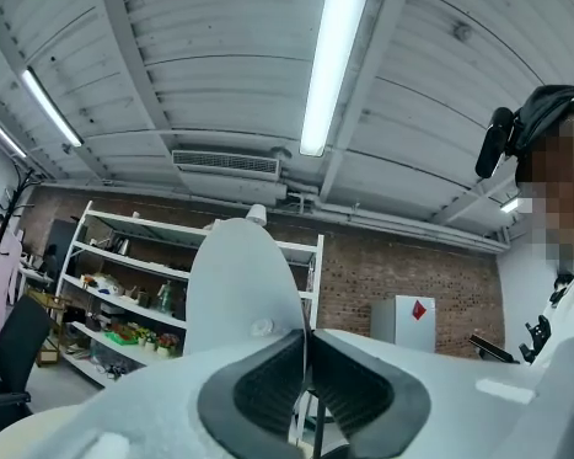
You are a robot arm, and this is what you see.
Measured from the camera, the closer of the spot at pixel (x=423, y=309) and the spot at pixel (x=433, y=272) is the spot at pixel (x=423, y=309).
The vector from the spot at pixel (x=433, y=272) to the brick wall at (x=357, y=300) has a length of 4.3 ft.
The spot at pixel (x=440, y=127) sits 4.0 ft from the camera.
